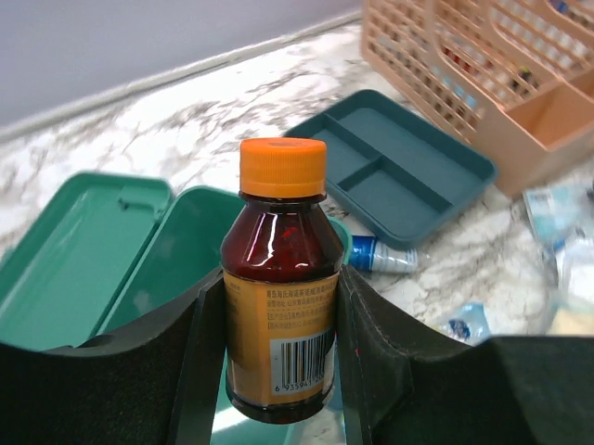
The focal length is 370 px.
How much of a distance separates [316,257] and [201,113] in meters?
0.482

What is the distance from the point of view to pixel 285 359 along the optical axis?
11.7 cm

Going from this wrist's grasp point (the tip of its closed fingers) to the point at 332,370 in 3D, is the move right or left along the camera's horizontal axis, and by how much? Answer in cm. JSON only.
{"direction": "right", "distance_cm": 1.9}

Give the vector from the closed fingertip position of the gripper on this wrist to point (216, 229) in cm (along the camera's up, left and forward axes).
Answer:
(1.6, 7.7, 21.5)

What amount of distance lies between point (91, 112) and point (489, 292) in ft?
1.992

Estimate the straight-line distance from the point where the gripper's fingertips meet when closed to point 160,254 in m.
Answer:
0.188

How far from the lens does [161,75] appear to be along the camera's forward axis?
0.584m

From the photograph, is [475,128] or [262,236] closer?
[262,236]

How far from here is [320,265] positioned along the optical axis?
114 mm

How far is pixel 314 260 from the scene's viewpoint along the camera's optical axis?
4.43 inches

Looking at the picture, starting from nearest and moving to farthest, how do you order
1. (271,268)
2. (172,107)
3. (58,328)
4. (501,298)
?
1. (271,268)
2. (58,328)
3. (501,298)
4. (172,107)

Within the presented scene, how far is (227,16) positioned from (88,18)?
0.637 feet

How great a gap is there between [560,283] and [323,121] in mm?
320

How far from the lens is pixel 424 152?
45.1 centimetres

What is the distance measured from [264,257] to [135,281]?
21.0 centimetres

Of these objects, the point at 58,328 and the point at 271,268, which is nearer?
the point at 271,268

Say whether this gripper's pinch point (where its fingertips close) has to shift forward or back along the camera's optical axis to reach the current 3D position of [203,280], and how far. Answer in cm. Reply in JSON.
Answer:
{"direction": "back", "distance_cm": 2.5}

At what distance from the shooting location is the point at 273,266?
0.357ft

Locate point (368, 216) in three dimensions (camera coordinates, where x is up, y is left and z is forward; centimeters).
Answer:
(1.1, -6.9, 36.9)

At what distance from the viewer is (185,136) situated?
0.515m

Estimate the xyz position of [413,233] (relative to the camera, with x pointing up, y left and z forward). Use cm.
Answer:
(-0.6, -11.9, 38.2)

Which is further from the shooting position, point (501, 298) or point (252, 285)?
point (501, 298)

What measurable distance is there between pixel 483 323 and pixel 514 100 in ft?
0.982

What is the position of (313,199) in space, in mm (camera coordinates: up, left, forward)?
(9, -4, 114)

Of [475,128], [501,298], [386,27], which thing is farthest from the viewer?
[386,27]

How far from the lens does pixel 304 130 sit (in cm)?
46.7

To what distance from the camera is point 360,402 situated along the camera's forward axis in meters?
0.089
